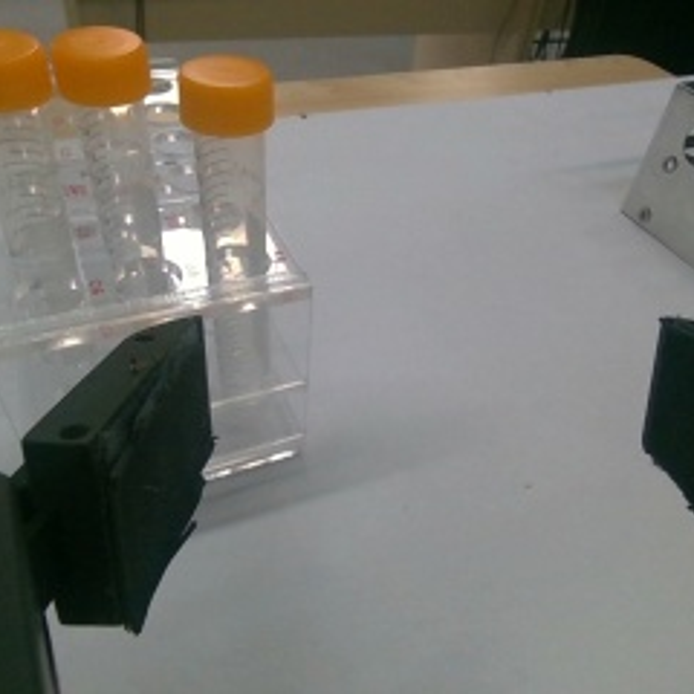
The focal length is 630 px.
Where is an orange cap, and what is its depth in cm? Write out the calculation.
Position in the image: (226, 82)
Opposite edges: (180, 95), (273, 95)
Apparent size = 273 - 180 = 93 px
Actual size ≈ 2.0 cm
Depth = focal length * actual size / apparent size = 630 * 2.0 / 93 = 13.5 cm
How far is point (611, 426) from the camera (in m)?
0.237
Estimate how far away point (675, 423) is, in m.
0.093
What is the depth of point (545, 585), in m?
0.188
